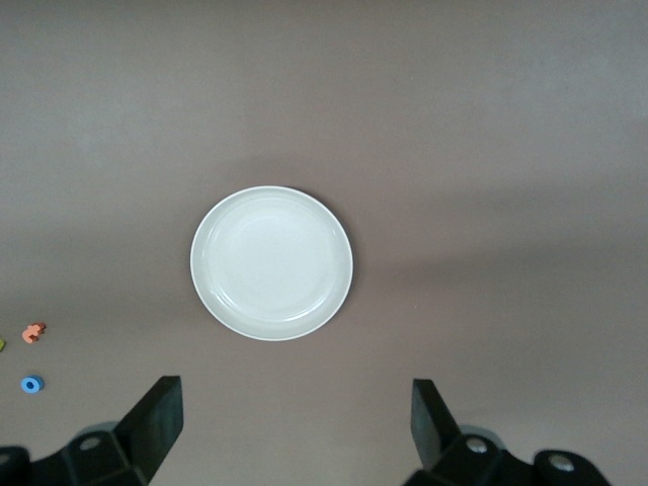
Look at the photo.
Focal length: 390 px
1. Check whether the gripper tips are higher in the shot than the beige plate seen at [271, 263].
No
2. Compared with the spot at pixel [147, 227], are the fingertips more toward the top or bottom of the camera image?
Bottom
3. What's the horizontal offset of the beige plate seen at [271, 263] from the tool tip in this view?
Left 2.2 in
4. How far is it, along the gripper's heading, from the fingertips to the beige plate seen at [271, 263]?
Roughly 13.3 in
